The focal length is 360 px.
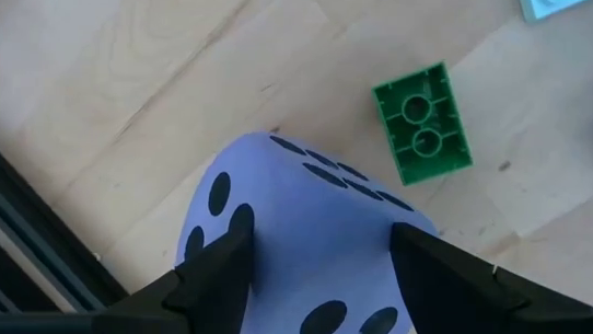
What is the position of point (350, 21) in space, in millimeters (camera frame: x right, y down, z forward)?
(26, -69, 170)

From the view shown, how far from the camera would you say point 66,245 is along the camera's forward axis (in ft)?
0.704

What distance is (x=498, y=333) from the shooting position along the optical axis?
0.197 feet

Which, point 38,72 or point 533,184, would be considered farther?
point 38,72

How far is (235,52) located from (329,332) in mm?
139

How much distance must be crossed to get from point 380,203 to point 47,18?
20.5 cm

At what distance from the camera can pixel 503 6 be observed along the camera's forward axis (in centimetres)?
16.0

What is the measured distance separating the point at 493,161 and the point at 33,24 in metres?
0.258

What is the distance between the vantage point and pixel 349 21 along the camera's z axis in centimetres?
17.0

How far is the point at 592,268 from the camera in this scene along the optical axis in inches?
7.29

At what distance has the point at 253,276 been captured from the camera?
98mm

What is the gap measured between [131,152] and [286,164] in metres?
0.139

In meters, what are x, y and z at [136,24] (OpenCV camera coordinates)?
(-0.085, -0.075, 0.185)

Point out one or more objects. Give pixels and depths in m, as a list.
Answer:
- purple die (300, 251): 0.097 m
- green brick (422, 123): 0.158 m

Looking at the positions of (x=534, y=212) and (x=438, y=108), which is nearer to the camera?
(x=438, y=108)

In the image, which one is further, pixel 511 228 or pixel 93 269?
pixel 93 269

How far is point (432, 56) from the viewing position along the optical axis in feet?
0.555

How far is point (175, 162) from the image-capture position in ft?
0.668
